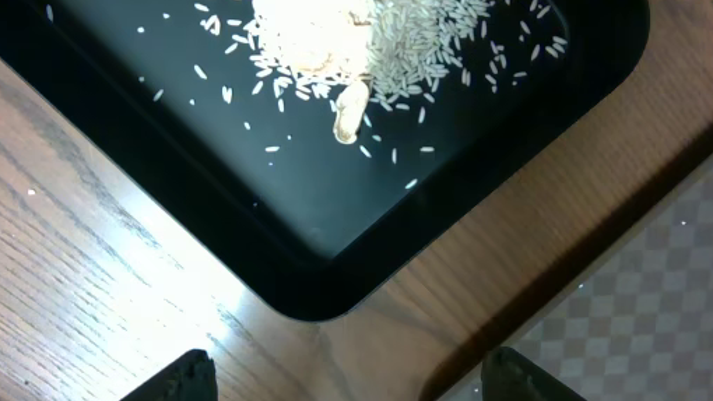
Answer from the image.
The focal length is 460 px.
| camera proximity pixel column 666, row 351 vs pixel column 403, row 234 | Pixel column 403, row 234. |
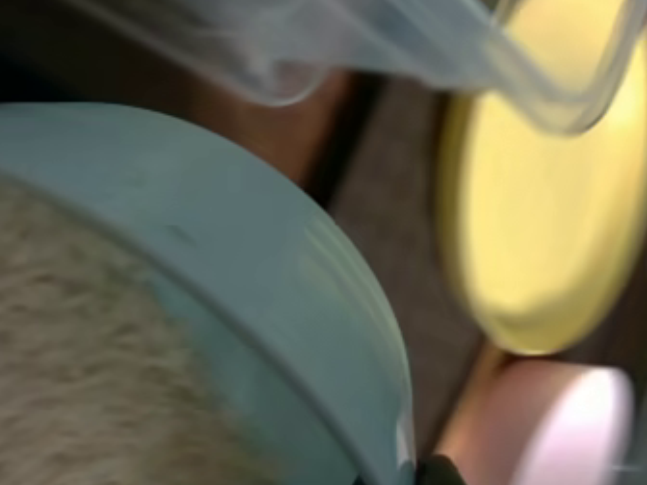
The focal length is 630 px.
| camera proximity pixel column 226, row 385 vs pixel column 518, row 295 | Pixel column 226, row 385. |
